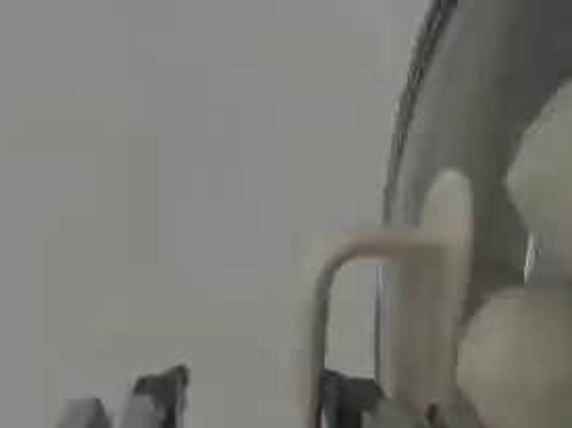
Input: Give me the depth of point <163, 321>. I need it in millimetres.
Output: That's 527 millimetres.
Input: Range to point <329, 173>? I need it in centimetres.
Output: Close to 53.3 centimetres.
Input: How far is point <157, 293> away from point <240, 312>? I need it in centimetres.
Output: Estimated: 6.6 centimetres.
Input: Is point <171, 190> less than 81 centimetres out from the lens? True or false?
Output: true
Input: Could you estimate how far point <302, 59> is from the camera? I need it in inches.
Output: Roughly 20.4 inches from the viewpoint.
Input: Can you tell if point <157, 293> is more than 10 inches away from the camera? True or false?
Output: true
